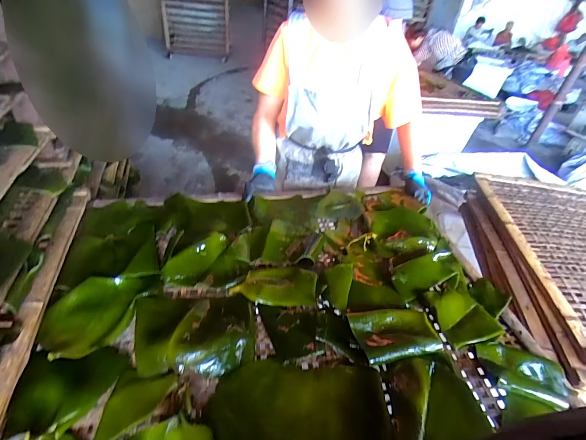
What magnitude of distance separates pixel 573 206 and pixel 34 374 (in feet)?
5.437

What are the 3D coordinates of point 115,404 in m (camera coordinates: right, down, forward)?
(-0.271, 0.281, 0.484)

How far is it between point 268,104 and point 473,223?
927mm

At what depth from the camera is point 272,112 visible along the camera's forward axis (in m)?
1.048

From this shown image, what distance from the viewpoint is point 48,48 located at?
1.110m

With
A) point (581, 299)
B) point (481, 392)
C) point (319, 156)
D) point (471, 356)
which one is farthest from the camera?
point (319, 156)

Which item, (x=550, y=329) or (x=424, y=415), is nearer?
(x=424, y=415)

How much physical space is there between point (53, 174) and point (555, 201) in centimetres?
164.8

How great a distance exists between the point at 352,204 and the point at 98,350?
2.394 feet

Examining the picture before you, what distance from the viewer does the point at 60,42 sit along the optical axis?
1101 millimetres

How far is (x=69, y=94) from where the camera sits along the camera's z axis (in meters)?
1.425

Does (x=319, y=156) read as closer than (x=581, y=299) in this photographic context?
No

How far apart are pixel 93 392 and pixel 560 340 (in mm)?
953

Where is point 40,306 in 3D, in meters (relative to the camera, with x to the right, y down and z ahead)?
(-0.457, 0.156, 0.571)

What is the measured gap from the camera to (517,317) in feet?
2.313

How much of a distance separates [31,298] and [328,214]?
0.696 meters

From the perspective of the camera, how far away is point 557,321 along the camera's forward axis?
0.762 m

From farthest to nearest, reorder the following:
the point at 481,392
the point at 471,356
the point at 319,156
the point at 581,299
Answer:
the point at 319,156, the point at 581,299, the point at 471,356, the point at 481,392

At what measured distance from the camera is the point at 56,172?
78.6cm

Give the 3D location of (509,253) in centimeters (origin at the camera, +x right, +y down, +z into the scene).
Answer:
(65.1, 10.2, 96.2)

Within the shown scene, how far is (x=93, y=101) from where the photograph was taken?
60.63 inches

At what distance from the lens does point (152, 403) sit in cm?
50.3

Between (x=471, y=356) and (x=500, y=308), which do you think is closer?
(x=471, y=356)
